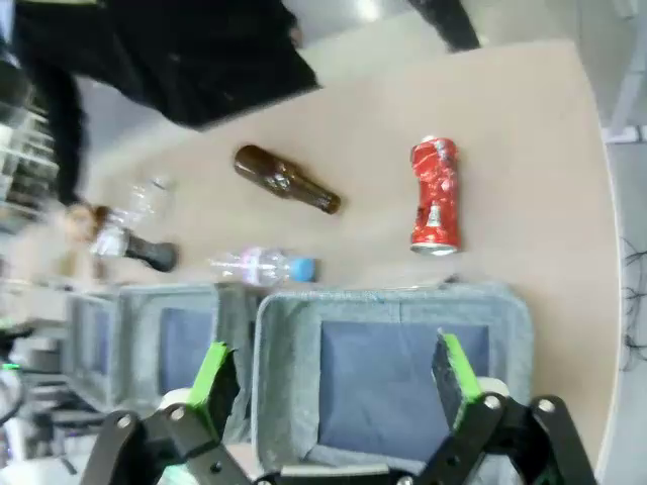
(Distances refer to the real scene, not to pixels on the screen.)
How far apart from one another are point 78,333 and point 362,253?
0.762 m

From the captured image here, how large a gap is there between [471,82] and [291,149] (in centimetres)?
28.1

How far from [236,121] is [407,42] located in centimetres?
113.4

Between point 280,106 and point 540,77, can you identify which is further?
point 280,106

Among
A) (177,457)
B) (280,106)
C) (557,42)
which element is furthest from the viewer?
(280,106)

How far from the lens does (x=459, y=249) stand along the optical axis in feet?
1.247

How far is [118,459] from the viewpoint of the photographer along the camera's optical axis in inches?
2.81

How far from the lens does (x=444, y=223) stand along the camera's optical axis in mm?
361

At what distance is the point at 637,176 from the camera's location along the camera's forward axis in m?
0.876

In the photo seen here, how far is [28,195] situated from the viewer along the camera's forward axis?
3890mm

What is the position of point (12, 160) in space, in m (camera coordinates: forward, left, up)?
(3.470, 4.133, 1.189)

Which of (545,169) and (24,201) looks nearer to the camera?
(545,169)

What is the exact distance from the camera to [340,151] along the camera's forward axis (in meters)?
0.496

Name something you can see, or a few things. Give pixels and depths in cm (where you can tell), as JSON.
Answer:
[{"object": "basket", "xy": [384, 304]}, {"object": "blue cap", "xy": [301, 269], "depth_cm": 45.1}]

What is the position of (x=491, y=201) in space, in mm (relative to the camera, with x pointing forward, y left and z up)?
(376, -186, 54)

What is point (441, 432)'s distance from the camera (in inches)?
13.99

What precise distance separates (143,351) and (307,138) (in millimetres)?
471

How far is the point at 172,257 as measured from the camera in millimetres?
633
